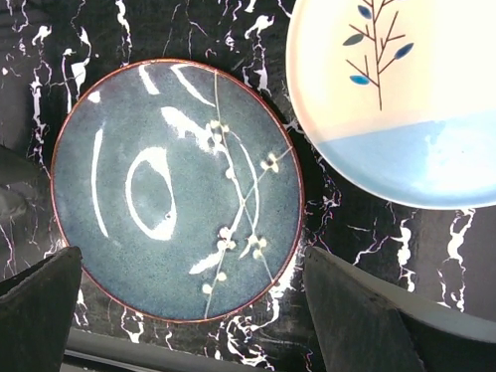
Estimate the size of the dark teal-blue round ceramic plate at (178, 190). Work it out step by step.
Actual size ≈ 21.0 cm
Opposite edges: (177, 60), (177, 320)
Apparent size = 320 - 60 = 260 px
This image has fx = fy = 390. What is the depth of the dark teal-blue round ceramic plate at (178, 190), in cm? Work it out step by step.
Depth = focal length * actual size / apparent size = 390 * 21.0 / 260 = 31.5 cm
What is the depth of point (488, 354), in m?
0.055
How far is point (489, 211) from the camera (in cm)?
26.6
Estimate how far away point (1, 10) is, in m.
0.347
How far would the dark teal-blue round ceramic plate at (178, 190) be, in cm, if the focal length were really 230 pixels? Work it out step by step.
Depth = focal length * actual size / apparent size = 230 * 21.0 / 260 = 18.6 cm
